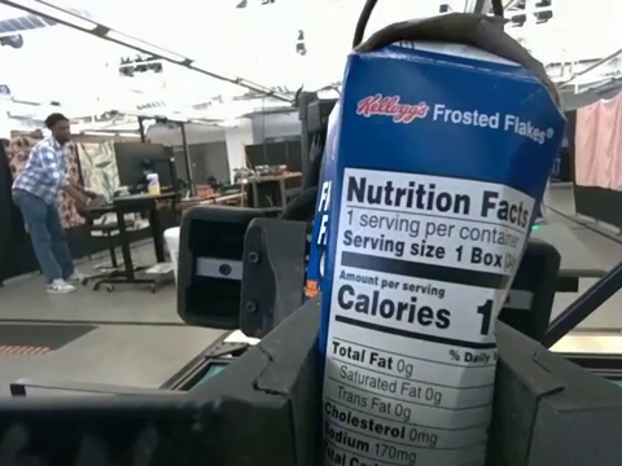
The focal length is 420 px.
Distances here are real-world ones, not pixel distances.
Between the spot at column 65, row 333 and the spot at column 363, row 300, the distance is 3.99 m.
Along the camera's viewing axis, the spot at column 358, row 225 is 0.07 m out.
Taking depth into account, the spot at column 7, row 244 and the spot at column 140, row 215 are 1.67 m apart.
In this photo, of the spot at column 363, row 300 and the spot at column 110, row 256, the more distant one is the spot at column 110, row 256.
